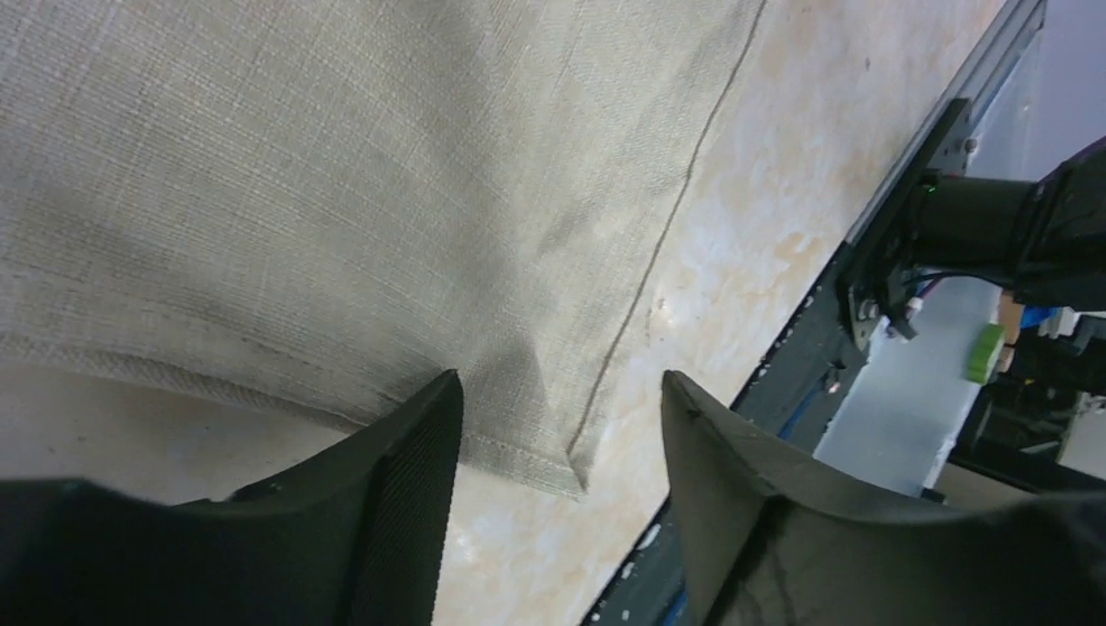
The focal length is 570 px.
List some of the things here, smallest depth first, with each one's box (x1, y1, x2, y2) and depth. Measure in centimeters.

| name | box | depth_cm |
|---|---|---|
| gray cloth | [0, 0, 763, 493] | 12.2 |
| green object | [965, 323, 1006, 385] | 68.6 |

